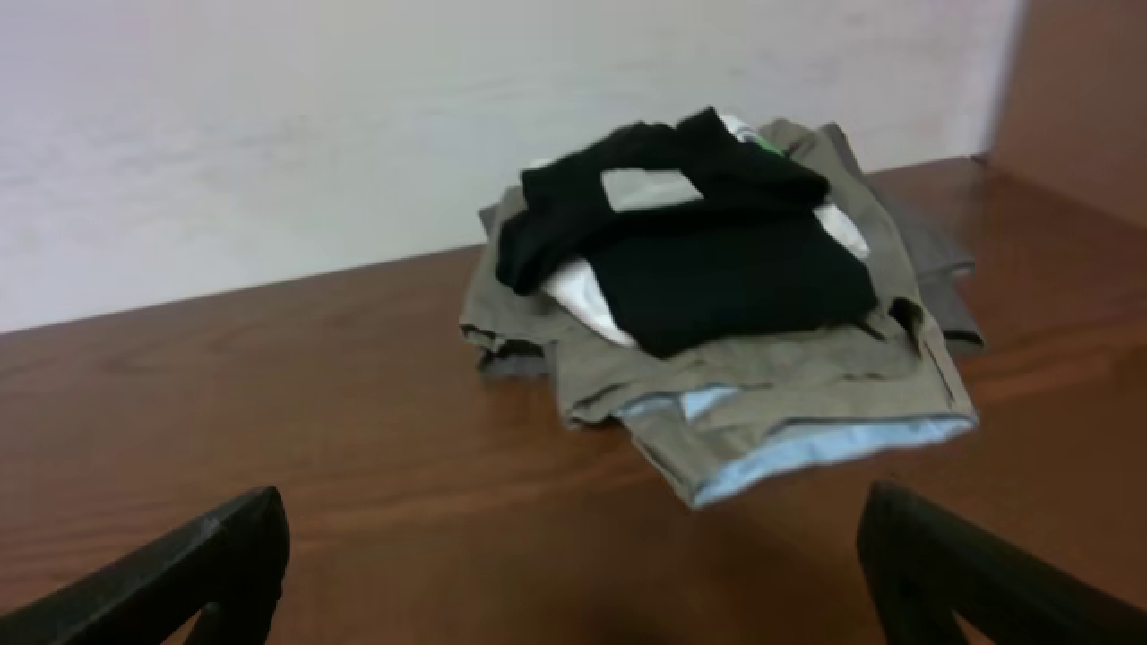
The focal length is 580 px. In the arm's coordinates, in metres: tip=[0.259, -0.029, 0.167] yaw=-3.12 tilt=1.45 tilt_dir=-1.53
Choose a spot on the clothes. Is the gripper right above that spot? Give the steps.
Clothes: at (699, 235)
Going straight down, the gripper lands: below the picture
Error right in the picture ~ 0.066 m
Error up in the picture ~ 0.256 m
Picture right, in the arm's axes = (cos(yaw), sin(yaw)) = (cos(-3.12), sin(-3.12)) = (-1.000, -0.022)
Picture up, in the arm's axes = (-sin(yaw), cos(yaw)) = (0.022, -1.000)
Move = error right * picture right + error up * picture up = 0.066 * (-1.000, -0.022) + 0.256 * (0.022, -1.000) = (-0.060, -0.257) m
New position = tip + move = (0.259, -0.029) + (-0.060, -0.257) = (0.199, -0.286) m
Length of the move = sqrt((-0.060)**2 + (-0.257)**2) = 0.264 m
Lined up (within 0.02 m)? 0.264 >= 0.02, so no
